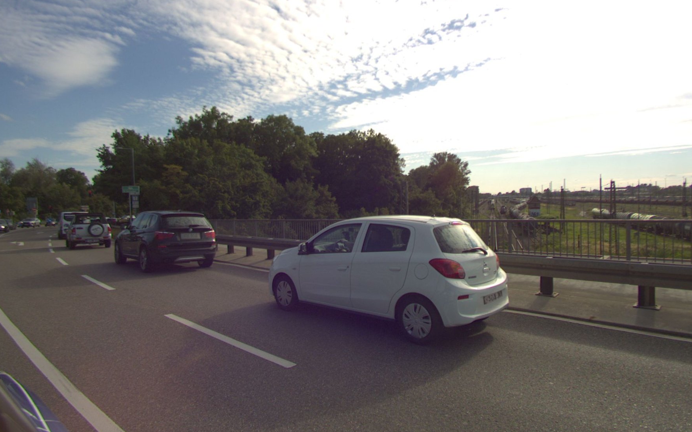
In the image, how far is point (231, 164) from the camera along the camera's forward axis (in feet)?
136

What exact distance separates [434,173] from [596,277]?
7413 cm

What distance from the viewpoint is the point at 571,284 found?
6959mm

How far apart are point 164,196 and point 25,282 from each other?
31700 mm

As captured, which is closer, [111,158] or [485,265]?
[485,265]

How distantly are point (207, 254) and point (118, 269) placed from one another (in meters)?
3.27

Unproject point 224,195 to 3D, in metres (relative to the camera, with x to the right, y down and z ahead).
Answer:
(-11.70, -1.93, 37.49)

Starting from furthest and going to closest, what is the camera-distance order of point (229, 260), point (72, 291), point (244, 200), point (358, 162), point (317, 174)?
point (358, 162) → point (317, 174) → point (244, 200) → point (229, 260) → point (72, 291)

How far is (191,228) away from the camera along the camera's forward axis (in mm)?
10317

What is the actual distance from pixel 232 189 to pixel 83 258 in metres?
23.3

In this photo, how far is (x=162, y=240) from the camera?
9.91 m

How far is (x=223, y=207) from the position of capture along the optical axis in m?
33.7

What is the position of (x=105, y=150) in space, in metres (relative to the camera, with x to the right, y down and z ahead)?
(-34.40, -9.13, 55.50)

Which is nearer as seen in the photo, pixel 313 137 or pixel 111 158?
pixel 111 158

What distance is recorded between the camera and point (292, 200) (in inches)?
1837

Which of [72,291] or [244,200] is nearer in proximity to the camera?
[72,291]

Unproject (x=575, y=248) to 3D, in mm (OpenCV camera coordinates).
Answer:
(4968, 688, 8525)

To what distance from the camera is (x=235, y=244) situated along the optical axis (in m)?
12.9

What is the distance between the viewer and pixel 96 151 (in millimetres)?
55187

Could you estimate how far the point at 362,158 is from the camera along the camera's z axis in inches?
2728

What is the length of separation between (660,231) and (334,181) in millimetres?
63843

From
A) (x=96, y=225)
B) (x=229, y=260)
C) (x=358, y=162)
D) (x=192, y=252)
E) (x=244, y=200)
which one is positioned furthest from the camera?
(x=358, y=162)

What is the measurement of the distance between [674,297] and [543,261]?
186 centimetres
